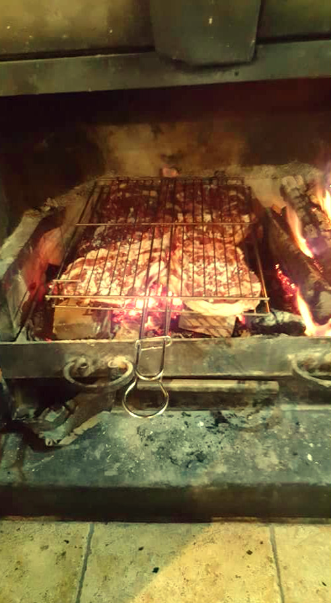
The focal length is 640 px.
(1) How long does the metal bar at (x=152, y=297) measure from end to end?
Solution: 37.0 cm
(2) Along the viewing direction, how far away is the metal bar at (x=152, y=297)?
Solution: 103.6 cm
